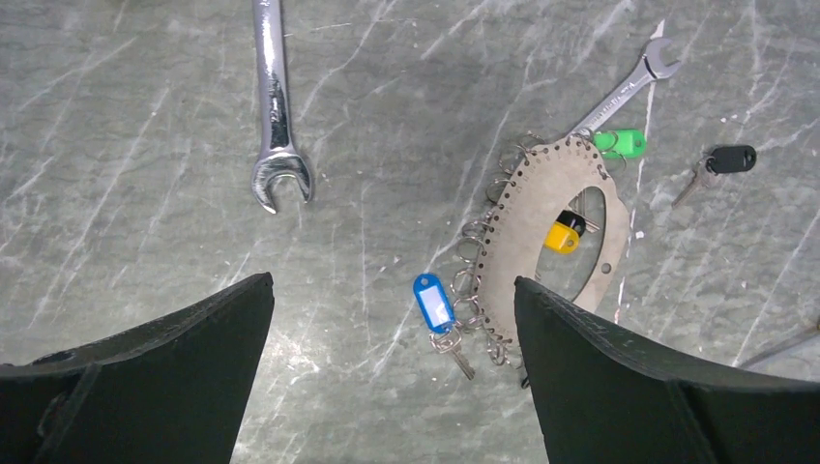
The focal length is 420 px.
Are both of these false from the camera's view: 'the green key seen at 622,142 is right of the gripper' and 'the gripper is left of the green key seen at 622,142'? no
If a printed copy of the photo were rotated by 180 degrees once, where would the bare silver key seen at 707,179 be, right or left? left
